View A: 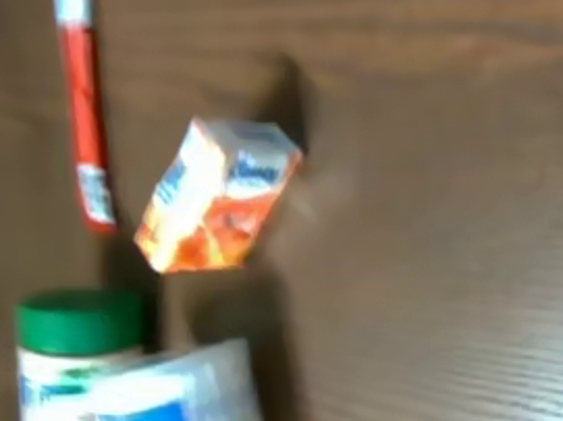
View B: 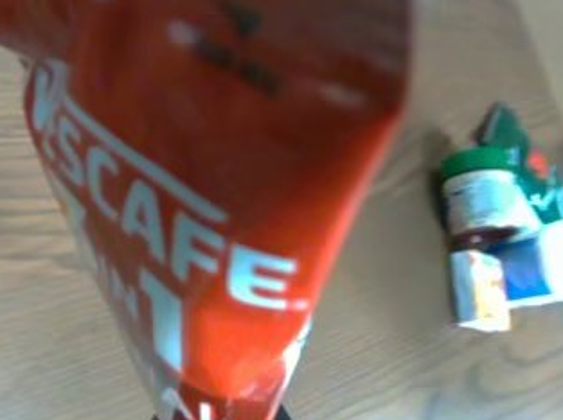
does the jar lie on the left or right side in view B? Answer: Right
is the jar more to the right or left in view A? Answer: Left
